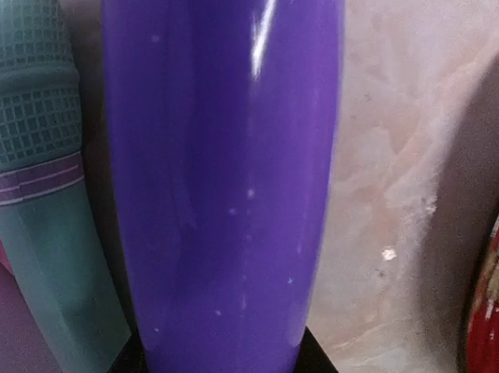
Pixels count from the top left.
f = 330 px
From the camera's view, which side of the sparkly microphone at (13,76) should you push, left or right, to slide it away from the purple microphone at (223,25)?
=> Right
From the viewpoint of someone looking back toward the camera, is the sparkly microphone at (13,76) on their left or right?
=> Right
